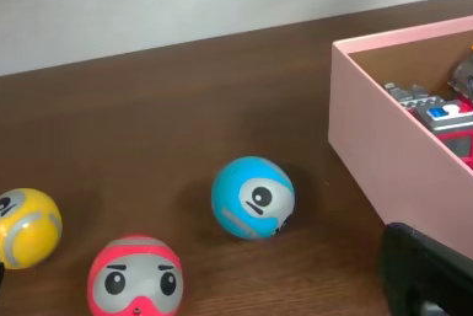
Q1. right or left: where does the blue ball located at (253, 196) have to go to get to the yellow ball located at (21, 217)?
A1. Left.

Q2. Taking the yellow ball located at (21, 217) as the fixed target, in which direction, right or left, must the box located at (425, 191) travel within the frame?
A2. Left.

Q3. From this view, does the blue ball located at (253, 196) appear wider than 0.026 metres? Yes or no?
A3. Yes.

